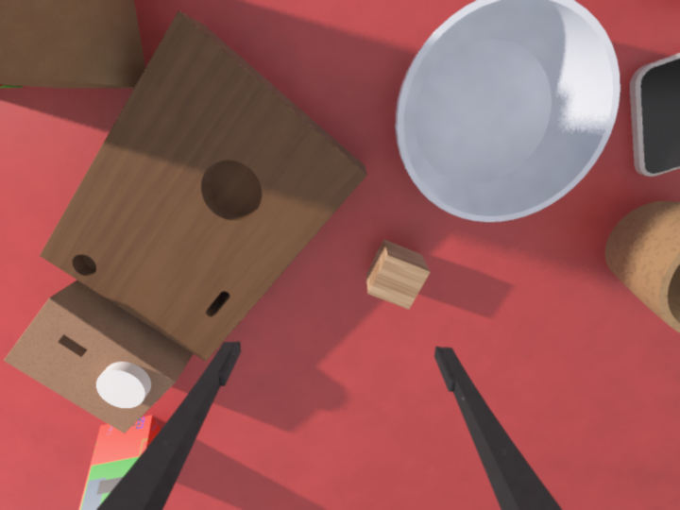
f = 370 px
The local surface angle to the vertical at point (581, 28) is 2 degrees.
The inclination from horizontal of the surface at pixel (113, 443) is 59 degrees.
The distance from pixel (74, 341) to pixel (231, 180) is 0.161m.
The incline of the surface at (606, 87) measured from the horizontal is 89 degrees.
